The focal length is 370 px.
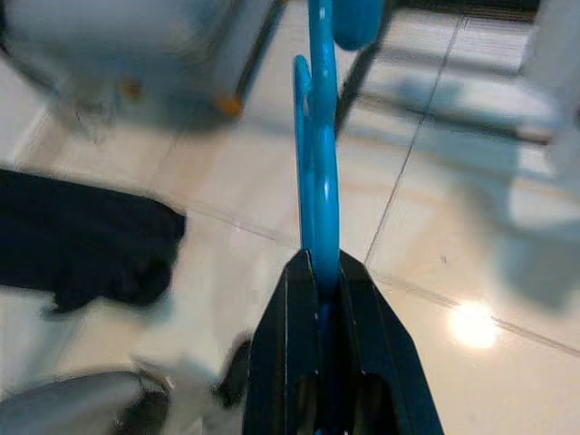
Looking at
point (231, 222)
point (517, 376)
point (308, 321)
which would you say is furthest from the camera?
point (231, 222)

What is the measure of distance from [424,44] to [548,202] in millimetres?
445

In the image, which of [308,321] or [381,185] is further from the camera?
[381,185]

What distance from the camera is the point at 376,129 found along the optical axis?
802mm

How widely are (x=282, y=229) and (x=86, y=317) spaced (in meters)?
0.503

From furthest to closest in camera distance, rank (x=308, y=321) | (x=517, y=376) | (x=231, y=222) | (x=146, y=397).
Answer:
(x=231, y=222) > (x=517, y=376) > (x=146, y=397) > (x=308, y=321)

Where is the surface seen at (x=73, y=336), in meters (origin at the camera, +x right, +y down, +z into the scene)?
(-0.499, 0.297, 0.849)

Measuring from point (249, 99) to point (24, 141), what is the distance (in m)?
0.654

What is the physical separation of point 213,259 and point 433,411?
0.770 metres

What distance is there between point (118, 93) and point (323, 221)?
3.651 ft

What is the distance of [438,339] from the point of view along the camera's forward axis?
0.635 m

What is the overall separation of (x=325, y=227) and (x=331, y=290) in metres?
0.015

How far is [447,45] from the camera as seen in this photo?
836 millimetres

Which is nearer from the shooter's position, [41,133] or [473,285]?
[473,285]

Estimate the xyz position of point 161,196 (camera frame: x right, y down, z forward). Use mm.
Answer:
(-308, -33, 895)

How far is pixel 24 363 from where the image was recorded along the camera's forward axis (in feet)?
2.835

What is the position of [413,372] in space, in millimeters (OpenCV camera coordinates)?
(23, 30, 66)

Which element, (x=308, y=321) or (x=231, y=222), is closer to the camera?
(x=308, y=321)

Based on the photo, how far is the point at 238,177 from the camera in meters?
0.860

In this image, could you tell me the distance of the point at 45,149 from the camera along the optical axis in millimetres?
1024

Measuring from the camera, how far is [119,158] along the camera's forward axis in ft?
3.149

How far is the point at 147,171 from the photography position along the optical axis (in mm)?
925

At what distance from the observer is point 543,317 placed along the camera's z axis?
1.989 ft
